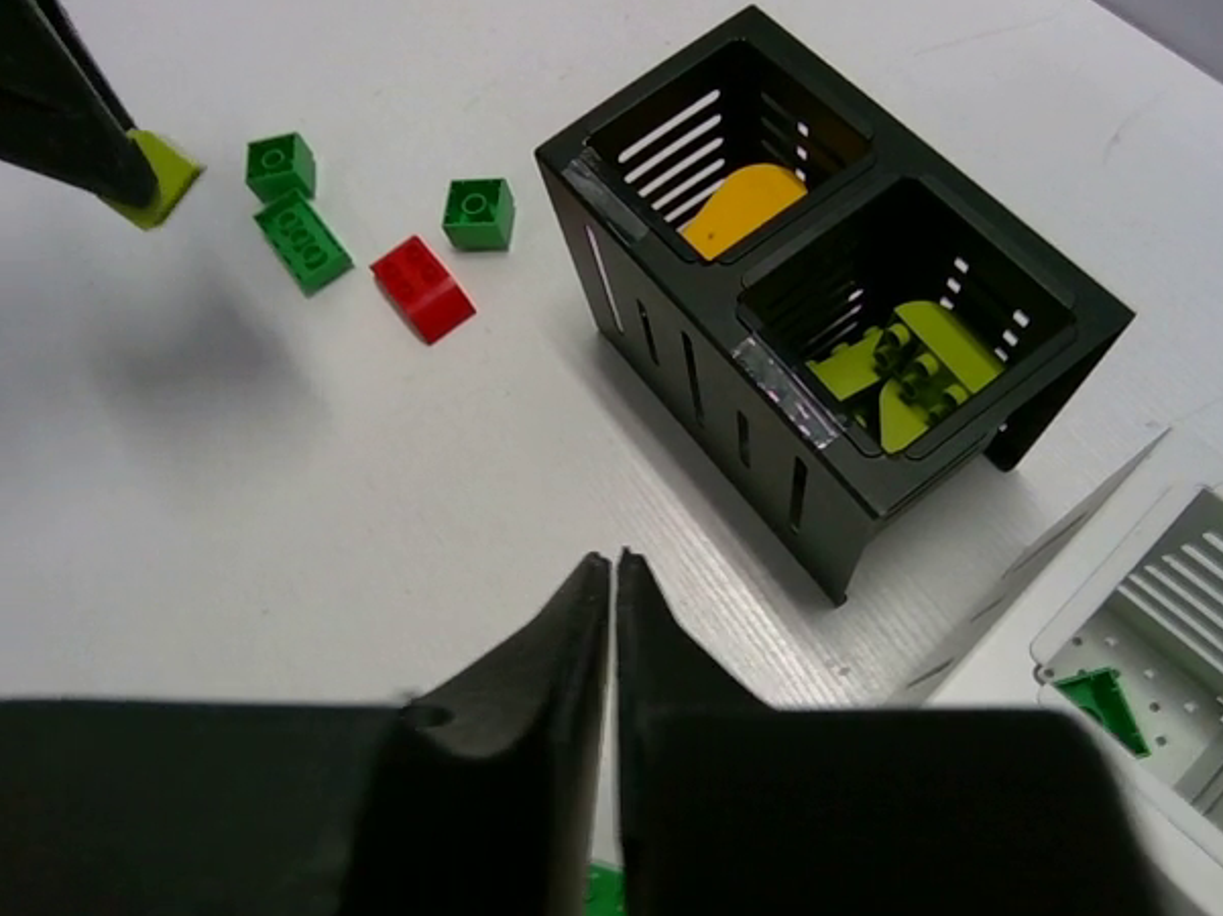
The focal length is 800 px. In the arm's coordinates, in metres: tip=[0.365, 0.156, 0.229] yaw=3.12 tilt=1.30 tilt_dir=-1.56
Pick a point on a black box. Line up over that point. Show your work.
Black box: pixel (888, 229)
Going straight down, the gripper lands at: (688, 718)
Offset right in the image ≈ 0.084 m
Offset up in the image ≈ 0.160 m
Image right, in the arm's axes = (cos(yaw), sin(yaw)) = (cos(3.12), sin(3.12)) = (-1.000, 0.022)
Image up, in the arm's axes = (-sin(yaw), cos(yaw)) = (-0.022, -1.000)
Move = offset right × image right + offset up × image up = 0.084 × (-1.000, 0.022) + 0.160 × (-0.022, -1.000) = (-0.088, -0.158) m
New position = tip + move = (0.365, 0.156) + (-0.088, -0.158) = (0.277, -0.002) m
Distance to move = √((-0.088)² + (-0.158)²) = 0.181 m
Lined up already (within 0.02 m)? 0.181 ≥ 0.02, so no
